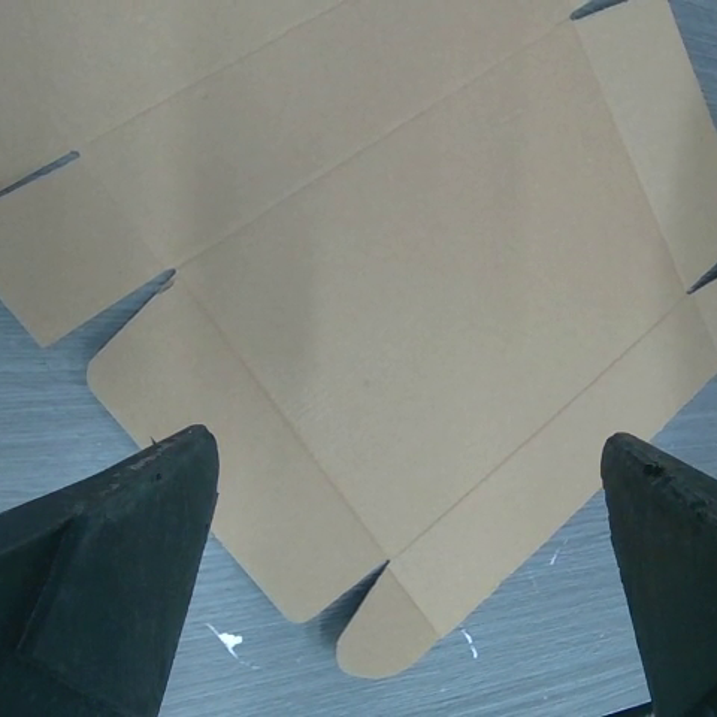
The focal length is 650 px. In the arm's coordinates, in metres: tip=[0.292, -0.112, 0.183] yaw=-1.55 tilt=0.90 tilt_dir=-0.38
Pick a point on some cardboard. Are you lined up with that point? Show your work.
Cardboard: at (420, 182)
Spot straight below the gripper: (252, 379)
Error right in the image ≈ 0.083 m
Error up in the image ≈ 0.095 m
Image right, in the arm's axes = (cos(yaw), sin(yaw)) = (cos(-1.55), sin(-1.55)) = (0.021, -1.000)
Image up, in the arm's axes = (-sin(yaw), cos(yaw)) = (1.000, 0.021)
Move = error right × image right + error up × image up = 0.083 × (0.021, -1.000) + 0.095 × (1.000, 0.021) = (0.097, -0.081) m
Target = tip + move = (0.292, -0.112) + (0.097, -0.081) = (0.389, -0.193) m
Length of the move = √(0.097² + (-0.081)²) = 0.126 m
Lined up (within 0.02 m)? 0.126 ≥ 0.02, so no
